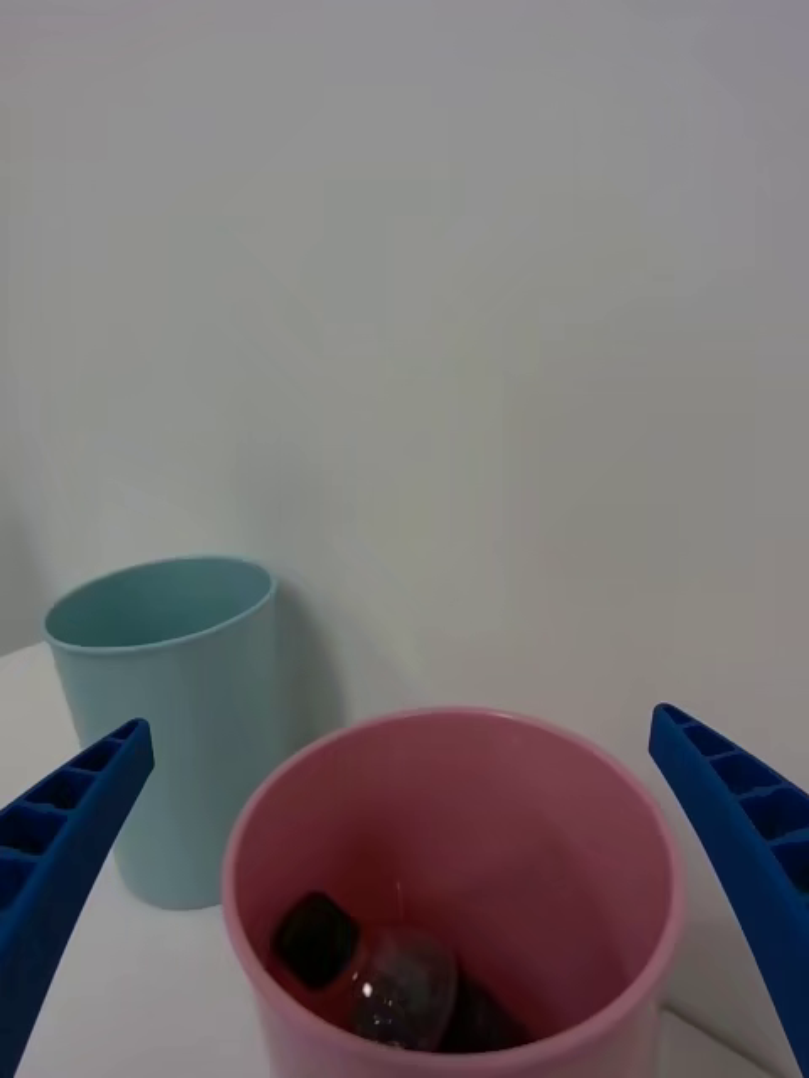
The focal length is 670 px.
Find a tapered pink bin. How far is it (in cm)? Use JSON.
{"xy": [622, 878], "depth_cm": 27.4}
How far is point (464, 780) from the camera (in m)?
0.33
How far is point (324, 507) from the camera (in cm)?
49.0
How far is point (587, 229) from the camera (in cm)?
31.0
